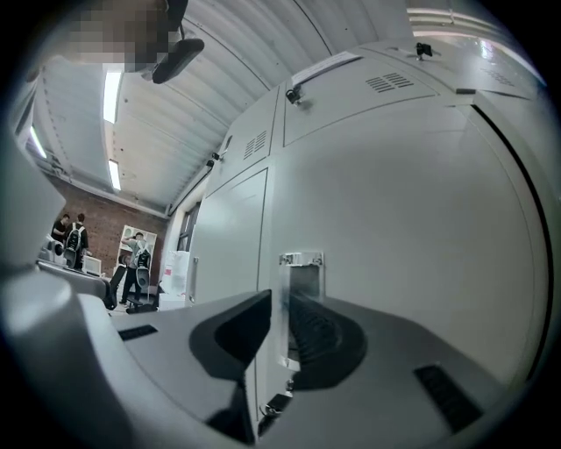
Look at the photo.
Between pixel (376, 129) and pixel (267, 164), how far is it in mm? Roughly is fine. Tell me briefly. Best guess: 167 mm.
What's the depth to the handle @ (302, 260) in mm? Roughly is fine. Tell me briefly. Close to 130 mm.
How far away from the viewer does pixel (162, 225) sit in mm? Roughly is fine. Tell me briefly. 3248 mm.
